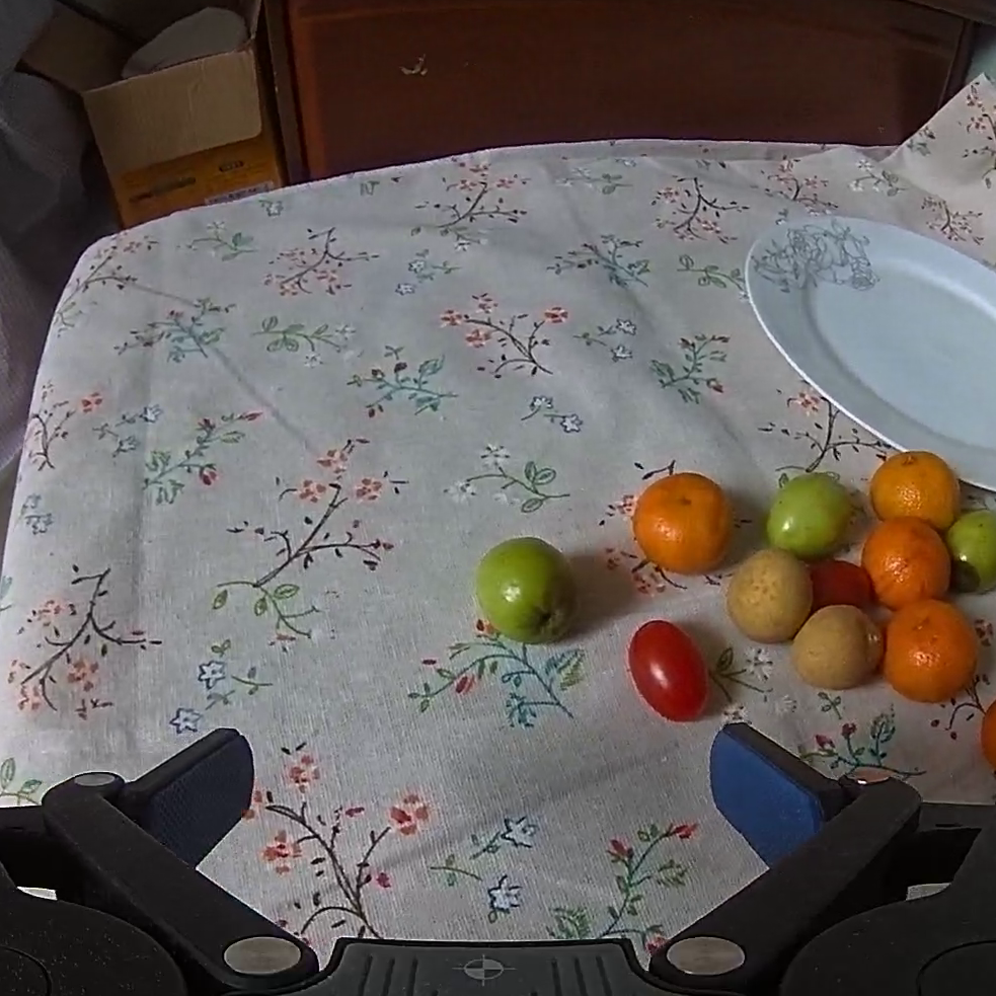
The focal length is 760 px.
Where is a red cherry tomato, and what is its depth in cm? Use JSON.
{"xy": [667, 665], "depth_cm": 20.5}
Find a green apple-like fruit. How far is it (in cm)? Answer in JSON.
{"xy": [521, 582], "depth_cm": 20.9}
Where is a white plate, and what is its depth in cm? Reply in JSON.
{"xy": [903, 330], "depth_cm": 31.9}
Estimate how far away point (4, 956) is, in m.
0.052
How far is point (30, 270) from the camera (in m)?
0.440
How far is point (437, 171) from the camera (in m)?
0.380
